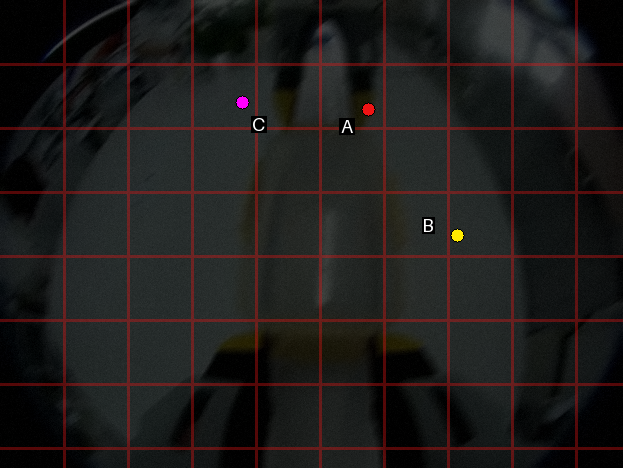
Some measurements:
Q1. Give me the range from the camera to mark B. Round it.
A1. 0.20 meters

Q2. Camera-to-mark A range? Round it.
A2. 0.17 meters

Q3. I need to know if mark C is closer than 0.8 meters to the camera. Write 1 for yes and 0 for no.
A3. 1

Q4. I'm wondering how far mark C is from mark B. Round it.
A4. 0.43 meters

